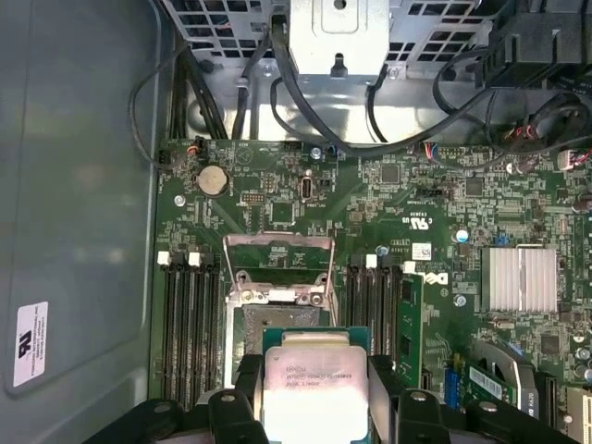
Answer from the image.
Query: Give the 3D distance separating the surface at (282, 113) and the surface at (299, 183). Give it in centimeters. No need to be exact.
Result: A string stretched from the surface at (282, 113) to the surface at (299, 183) would measure 6cm.
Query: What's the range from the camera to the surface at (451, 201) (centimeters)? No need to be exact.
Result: The distance from the camera to the surface at (451, 201) is 25cm.
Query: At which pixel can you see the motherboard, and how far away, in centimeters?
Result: (277, 198), 26cm
